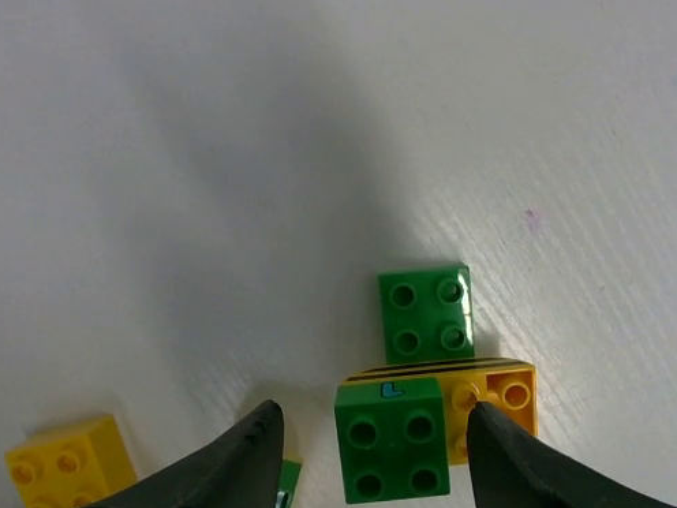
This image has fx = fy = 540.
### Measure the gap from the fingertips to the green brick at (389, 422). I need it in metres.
About 0.006 metres

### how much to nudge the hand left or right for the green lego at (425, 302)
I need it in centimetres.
1.7 centimetres to the right

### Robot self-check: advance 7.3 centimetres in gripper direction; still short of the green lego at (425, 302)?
No

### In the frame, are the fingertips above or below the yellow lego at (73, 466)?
Above

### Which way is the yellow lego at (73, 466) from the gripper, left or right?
Left

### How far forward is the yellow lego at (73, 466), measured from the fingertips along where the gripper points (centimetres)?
About 0.7 centimetres

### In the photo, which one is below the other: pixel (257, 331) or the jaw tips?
The jaw tips

